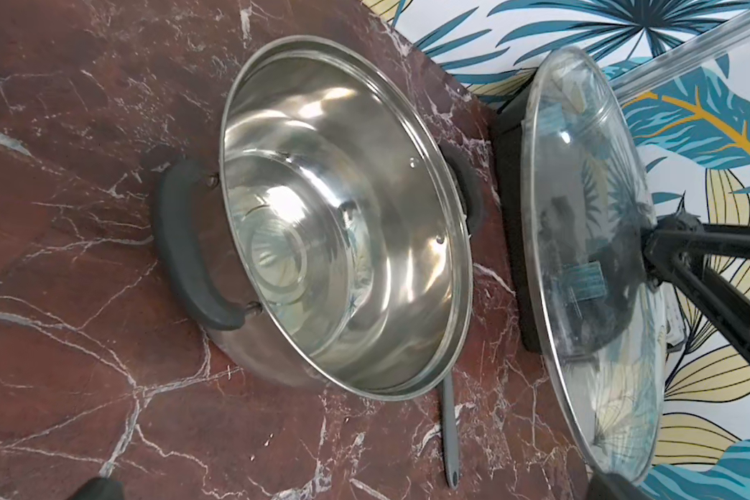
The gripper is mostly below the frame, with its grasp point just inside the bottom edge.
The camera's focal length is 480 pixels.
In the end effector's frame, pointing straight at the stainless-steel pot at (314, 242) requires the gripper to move down.
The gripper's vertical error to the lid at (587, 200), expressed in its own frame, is 4.3cm down.
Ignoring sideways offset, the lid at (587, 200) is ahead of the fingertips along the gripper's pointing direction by 22.4cm.
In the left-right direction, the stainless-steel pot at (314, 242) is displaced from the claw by 3.8cm left.
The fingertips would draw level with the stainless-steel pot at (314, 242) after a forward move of 34.7cm.
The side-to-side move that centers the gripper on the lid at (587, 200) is 15.2cm right.
